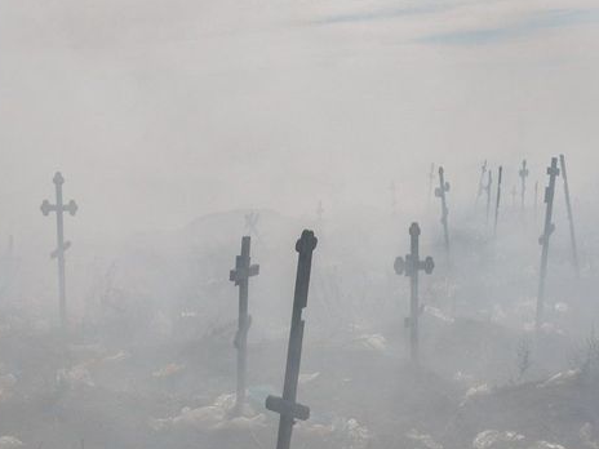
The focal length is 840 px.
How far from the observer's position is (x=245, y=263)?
639 inches

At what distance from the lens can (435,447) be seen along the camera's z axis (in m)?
15.2

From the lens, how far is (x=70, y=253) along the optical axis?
39.1 meters

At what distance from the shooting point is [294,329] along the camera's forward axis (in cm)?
958

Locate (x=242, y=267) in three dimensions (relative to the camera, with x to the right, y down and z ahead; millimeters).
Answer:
(-1139, 844, 16190)

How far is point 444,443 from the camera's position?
1581cm

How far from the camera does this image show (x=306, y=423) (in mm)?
15644

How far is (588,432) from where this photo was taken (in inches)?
637

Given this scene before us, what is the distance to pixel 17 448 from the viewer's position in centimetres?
1527

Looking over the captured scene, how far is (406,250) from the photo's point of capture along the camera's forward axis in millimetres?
39456

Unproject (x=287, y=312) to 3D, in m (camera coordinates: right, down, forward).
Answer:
(-0.46, 2.99, 28.23)

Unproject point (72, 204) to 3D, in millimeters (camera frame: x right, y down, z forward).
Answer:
(-6688, -583, 24147)
